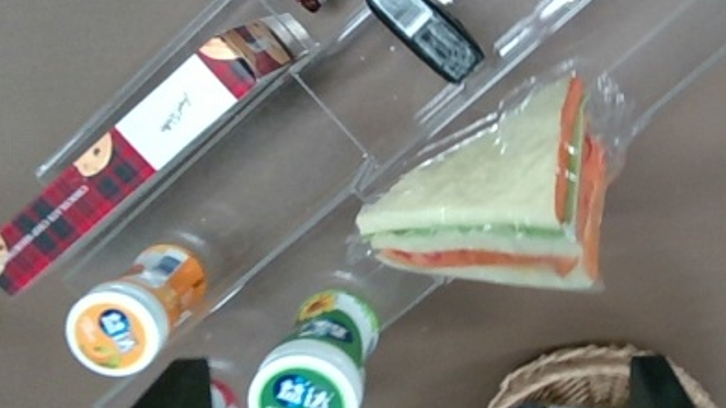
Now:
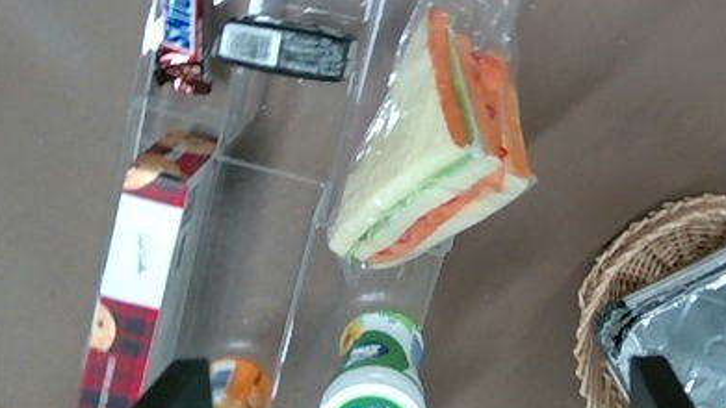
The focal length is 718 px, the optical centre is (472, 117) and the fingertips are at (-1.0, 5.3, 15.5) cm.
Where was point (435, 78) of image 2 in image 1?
[558, 145]
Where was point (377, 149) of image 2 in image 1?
[463, 167]
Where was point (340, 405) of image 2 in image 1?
[292, 367]
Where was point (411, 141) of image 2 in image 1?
[509, 185]
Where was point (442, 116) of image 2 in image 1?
[553, 184]
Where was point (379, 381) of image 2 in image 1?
[338, 367]
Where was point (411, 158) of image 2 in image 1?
[502, 200]
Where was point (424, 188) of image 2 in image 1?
[495, 231]
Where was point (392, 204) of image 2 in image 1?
[453, 226]
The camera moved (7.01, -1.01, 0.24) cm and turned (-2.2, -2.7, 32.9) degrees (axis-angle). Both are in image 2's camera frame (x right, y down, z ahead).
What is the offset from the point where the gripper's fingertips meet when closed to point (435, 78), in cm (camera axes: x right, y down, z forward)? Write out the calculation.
In image 1: (558, 145)
Lens distortion: small
Without the rotation = (558, 145) rotated by (2.2, 2.7, -32.9) degrees = (584, 58)
Shift in x = 584 - 435 = 149 px
Pixels from centre = 584 - 472 = 112 px
Depth = (focal length * move right - pixels from centre * move ahead) / shift = (718 * 7.01 - 112 * 0.24) / 149 = (5033.18 - 26.88) / 149 = 5006.3 / 149 = 33.6 cm
Right of the camera = (x - centre x) * depth / focal length = (435 - 472) * 33.6 / 718 = -1.7 cm
Down from the camera = (y - centre y) * depth / focal length = (78 - 117) * 33.6 / 718 = -1.8 cm
Offset = (right, down, depth) - fingertips = (-1.7, -1.8, 33.6) - (-1.0, 5.3, 15.5) = (-0.7, -7.1, 18.1) cm
If I closed now, would that point be between the fingertips? no
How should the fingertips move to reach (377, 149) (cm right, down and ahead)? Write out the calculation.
In image 1: (463, 167)
Lens distortion: small
Without the rotation = (463, 167) rotated by (2.2, 2.7, -32.9) degrees = (516, 128)
Shift in x = 516 - 377 = 139 px
Pixels from centre = 516 - 472 = 44 px
Depth = (focal length * move right - pixels from centre * move ahead) / shift = (718 * 7.01 - 44 * 0.24) / 139 = (5033.18 - 10.56) / 139 = 5022.62 / 139 = 36.1 cm
Right of the camera = (x - centre x) * depth / focal length = (377 - 472) * 36.1 / 718 = -4.8 cm
Down from the camera = (y - centre y) * depth / focal length = (149 - 117) * 36.1 / 718 = 1.6 cm
Offset = (right, down, depth) - fingertips = (-4.8, 1.6, 36.1) - (-1.0, 5.3, 15.5) = (-3.8, -3.7, 20.6) cm
If I closed now, would that point be between the fingertips? no
